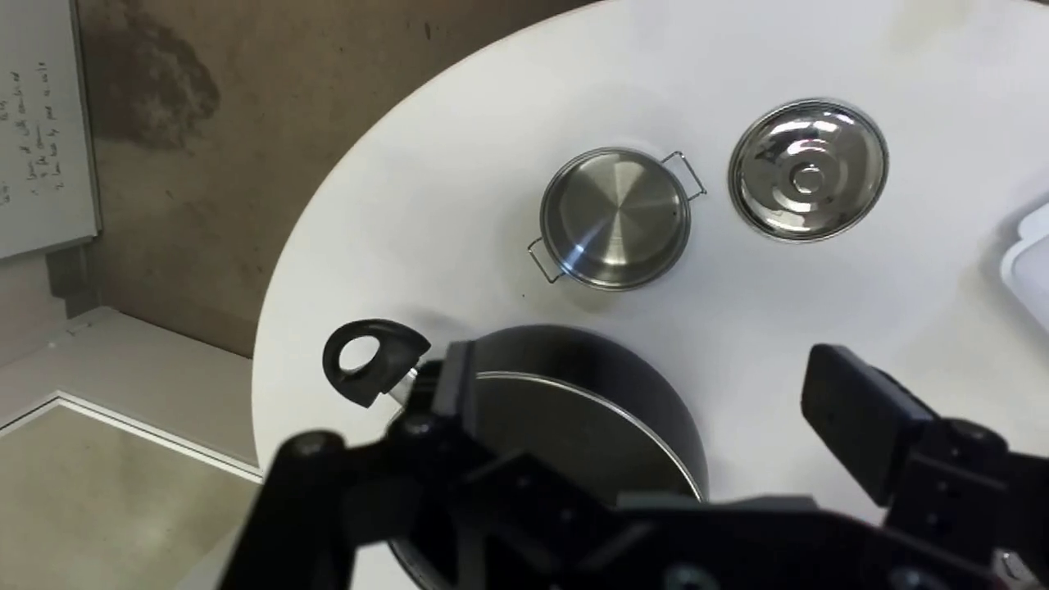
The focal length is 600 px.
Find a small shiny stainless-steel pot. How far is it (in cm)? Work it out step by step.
Location: (616, 220)
Edges: (540, 219), (690, 219)
Span in pixels = 690 - 540 = 150 px
Physical span ≈ 10.6 cm
Distance from the camera = focal length * physical span / span in pixels = 600 * 10.6 / 150 = 42.4 cm
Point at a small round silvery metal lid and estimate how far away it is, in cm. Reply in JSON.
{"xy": [807, 170], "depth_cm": 39.6}
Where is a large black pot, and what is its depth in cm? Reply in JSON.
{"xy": [627, 383], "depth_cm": 41.3}
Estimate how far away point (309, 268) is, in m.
0.553
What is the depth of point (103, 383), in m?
1.398
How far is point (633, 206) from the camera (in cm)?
43.1
